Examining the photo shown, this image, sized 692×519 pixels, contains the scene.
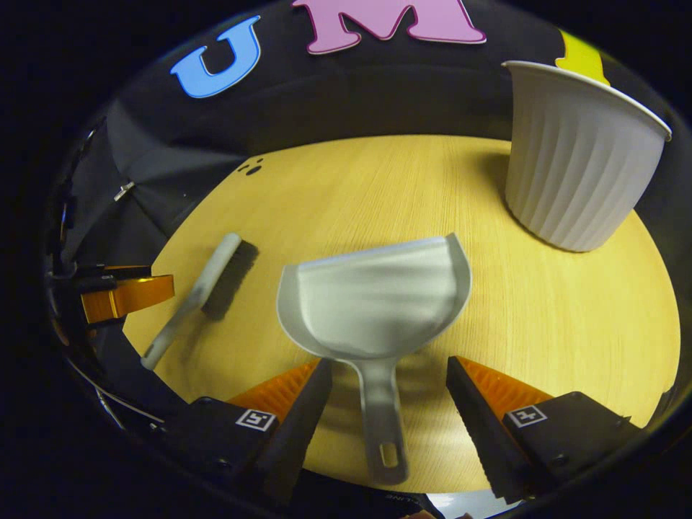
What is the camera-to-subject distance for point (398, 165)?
12.93 inches

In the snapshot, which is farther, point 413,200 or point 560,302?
point 413,200

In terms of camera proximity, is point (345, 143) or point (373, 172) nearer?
point (373, 172)

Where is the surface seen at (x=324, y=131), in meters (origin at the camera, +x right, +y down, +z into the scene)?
(-0.063, -0.328, 0.450)

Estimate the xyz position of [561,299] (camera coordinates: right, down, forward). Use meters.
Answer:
(0.200, 0.043, 0.144)

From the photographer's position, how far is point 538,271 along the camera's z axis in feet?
0.56

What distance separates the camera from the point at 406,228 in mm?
244

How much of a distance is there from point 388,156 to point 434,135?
14.0cm

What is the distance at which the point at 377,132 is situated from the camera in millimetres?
418

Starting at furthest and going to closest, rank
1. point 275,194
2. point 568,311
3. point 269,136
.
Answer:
point 269,136 → point 275,194 → point 568,311

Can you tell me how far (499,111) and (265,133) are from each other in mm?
536

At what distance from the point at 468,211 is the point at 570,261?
0.14 metres

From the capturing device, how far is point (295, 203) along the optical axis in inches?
13.19

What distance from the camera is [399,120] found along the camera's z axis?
0.37m

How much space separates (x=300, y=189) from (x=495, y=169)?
1.022 ft

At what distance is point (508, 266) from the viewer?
18.5cm

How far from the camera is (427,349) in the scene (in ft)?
0.55

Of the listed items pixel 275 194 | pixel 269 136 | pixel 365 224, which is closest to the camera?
pixel 365 224

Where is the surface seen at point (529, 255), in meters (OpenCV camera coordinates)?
(0.187, -0.006, 0.183)

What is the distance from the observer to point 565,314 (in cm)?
13.4

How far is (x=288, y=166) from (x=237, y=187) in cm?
13.3

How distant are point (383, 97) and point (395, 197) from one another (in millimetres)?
262

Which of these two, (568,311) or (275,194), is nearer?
(568,311)
